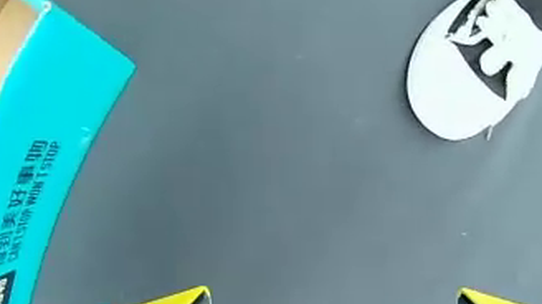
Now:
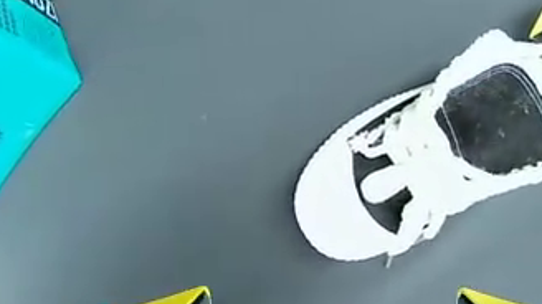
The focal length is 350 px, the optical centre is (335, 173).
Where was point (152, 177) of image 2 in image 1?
[260, 128]
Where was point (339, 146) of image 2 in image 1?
[438, 43]
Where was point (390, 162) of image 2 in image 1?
[491, 44]
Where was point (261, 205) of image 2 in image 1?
[377, 118]
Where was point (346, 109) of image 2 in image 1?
[415, 22]
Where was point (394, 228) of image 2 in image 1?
[503, 94]
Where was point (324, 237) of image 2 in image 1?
[443, 121]
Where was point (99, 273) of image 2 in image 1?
[224, 254]
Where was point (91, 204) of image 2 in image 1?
[192, 184]
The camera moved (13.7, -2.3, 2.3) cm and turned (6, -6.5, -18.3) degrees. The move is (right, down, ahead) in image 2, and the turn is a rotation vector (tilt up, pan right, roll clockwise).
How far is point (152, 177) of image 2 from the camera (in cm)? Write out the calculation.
In image 1: (260, 128)
Lens distortion: too large to triangulate
Estimated depth ≈ 27.3 cm
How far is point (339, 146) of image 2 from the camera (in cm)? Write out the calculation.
In image 1: (438, 43)
Lens distortion: too large to triangulate
Estimated depth ≈ 23.9 cm
